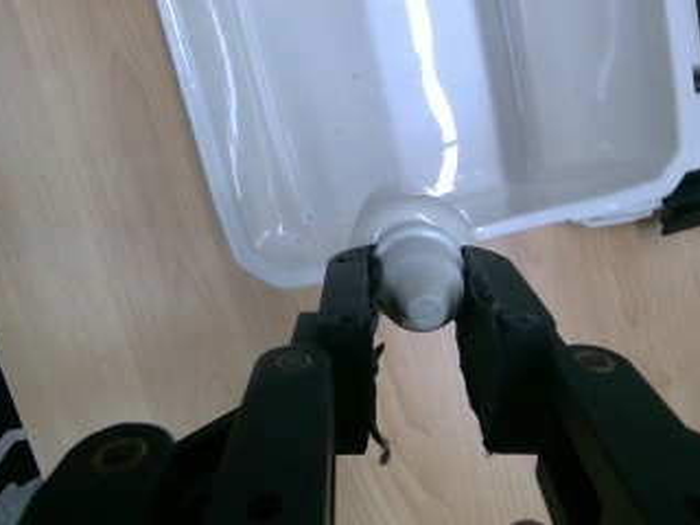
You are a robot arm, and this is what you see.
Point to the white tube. column 416, row 285
